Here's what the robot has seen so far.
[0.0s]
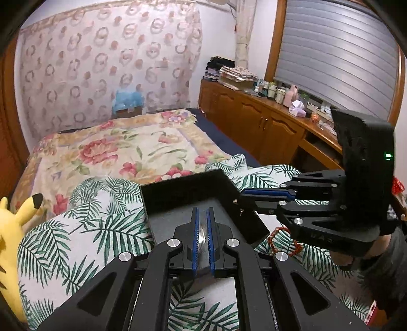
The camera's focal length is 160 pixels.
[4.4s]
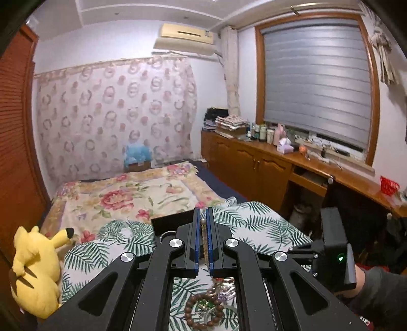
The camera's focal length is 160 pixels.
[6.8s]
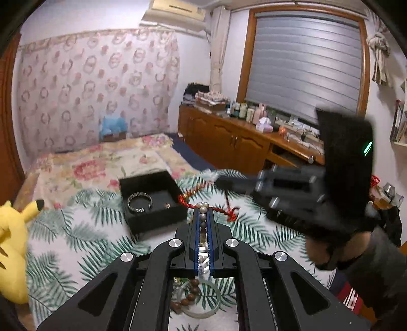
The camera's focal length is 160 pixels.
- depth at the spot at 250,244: 30.1 cm
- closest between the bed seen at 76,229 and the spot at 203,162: the bed seen at 76,229
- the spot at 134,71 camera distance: 152.5 cm
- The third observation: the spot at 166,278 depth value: 5.5 cm
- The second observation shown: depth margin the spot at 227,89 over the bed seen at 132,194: 91.1 cm
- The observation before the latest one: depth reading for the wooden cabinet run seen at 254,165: 155.8 cm
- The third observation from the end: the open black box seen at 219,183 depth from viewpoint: 24.8 cm
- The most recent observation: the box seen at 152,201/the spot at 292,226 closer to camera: the spot at 292,226
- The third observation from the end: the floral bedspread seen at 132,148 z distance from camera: 84.0 cm
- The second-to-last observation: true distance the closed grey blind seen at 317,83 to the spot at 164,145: 207.8 cm
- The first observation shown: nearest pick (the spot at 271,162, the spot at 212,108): the spot at 271,162
